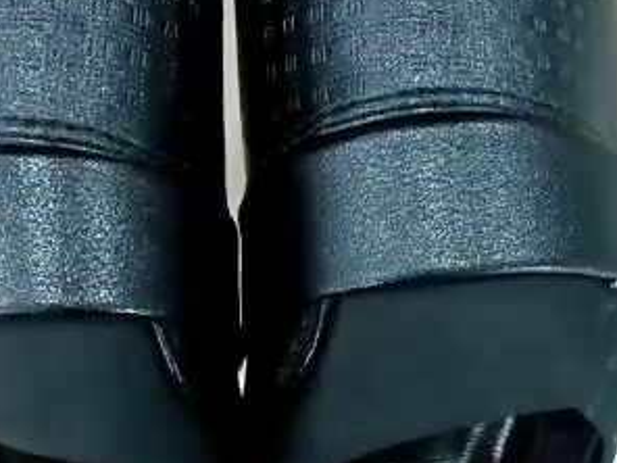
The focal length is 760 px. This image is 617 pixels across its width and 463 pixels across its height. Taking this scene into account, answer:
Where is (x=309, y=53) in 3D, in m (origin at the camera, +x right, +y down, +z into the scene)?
(0.000, -0.026, 0.109)

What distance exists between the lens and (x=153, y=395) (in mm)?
97

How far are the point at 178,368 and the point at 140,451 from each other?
0.041ft

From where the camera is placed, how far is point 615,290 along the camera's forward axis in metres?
0.11

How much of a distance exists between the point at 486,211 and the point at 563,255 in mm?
13

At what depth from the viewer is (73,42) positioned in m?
0.10

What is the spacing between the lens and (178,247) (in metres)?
0.10

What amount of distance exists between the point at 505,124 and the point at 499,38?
0.042ft

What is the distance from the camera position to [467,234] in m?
0.10

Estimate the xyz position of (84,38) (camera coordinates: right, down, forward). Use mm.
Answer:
(-30, -26, 97)

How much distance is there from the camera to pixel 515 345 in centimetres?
9.8

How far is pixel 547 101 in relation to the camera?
105 millimetres

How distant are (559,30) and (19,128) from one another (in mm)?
79

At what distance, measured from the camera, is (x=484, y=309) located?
99 mm

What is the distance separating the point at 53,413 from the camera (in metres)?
0.09

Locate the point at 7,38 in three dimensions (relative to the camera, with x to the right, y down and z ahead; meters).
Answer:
(-0.040, -0.026, 0.094)
